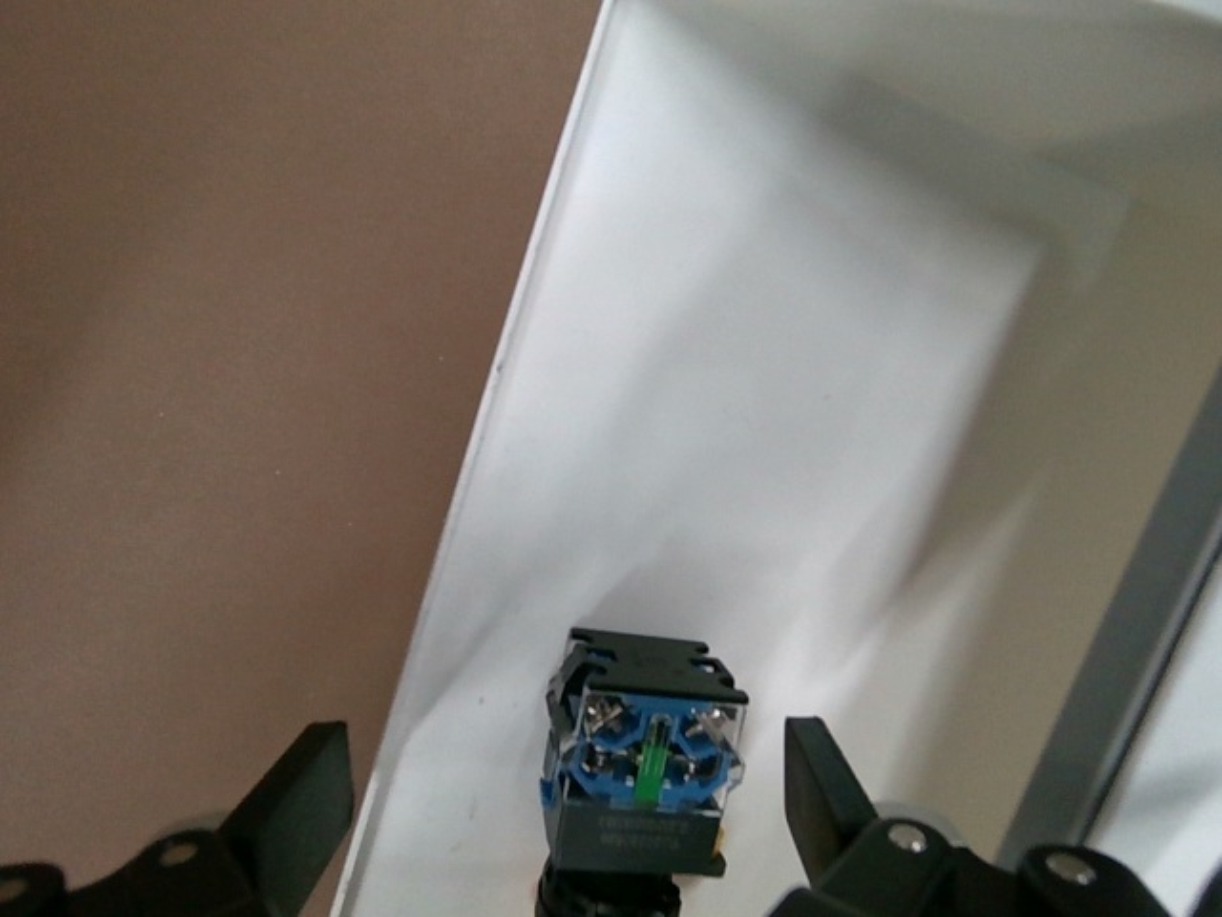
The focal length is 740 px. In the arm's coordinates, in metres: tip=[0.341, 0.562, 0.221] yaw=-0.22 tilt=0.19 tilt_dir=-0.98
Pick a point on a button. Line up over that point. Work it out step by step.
Button: pixel (644, 761)
Going straight down, the gripper lands at: (567, 730)
Offset right in the image ≈ 0.014 m
Offset up in the image ≈ 0.007 m (as if seen from straight overhead; perspective puts the point's pixel below the landing spot)
Image right, in the arm's axes = (cos(yaw), sin(yaw)) = (cos(-0.22), sin(-0.22)) = (0.976, -0.218)
Image up, in the arm's axes = (-sin(yaw), cos(yaw)) = (0.218, 0.976)
Move = offset right × image right + offset up × image up = 0.014 × (0.976, -0.218) + 0.007 × (0.218, 0.976) = (0.015, 0.004) m
New position = tip + move = (0.341, 0.562) + (0.015, 0.004) = (0.356, 0.566) m
Length of the move = √(0.015² + 0.004²) = 0.016 m
Already lined up (within 0.02 m)? 0.016 < 0.02, so yes
